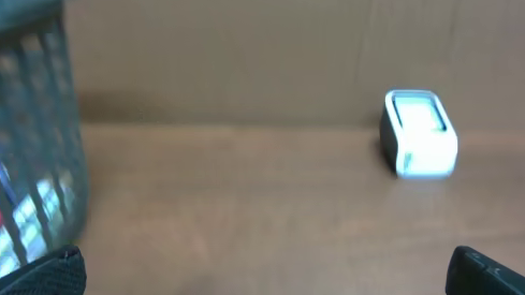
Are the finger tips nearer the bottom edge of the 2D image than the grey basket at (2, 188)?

yes

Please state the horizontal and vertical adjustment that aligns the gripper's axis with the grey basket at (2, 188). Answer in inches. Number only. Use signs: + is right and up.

[-7.9, -3.2]

